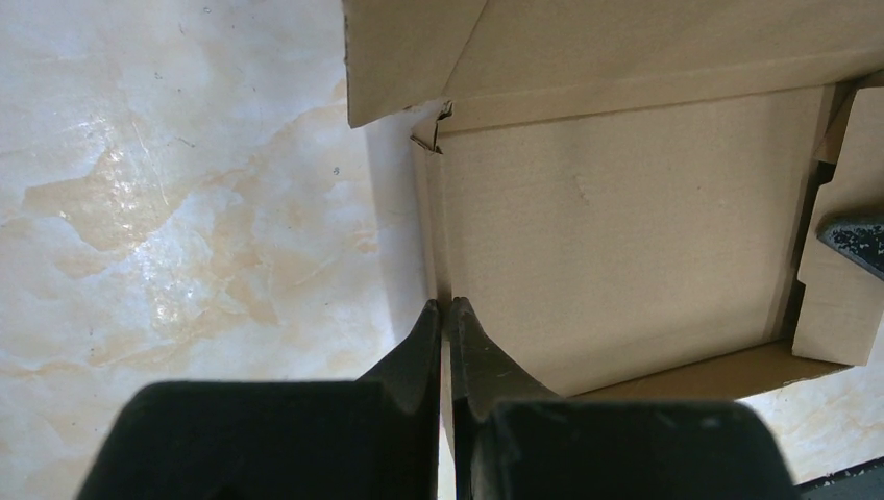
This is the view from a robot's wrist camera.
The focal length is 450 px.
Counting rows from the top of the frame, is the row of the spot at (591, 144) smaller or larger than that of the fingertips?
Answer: smaller
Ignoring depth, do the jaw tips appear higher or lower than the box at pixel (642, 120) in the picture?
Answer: lower
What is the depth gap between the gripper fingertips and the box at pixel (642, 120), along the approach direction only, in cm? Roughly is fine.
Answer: about 7 cm
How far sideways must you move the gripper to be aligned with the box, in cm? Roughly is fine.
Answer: right by 7 cm
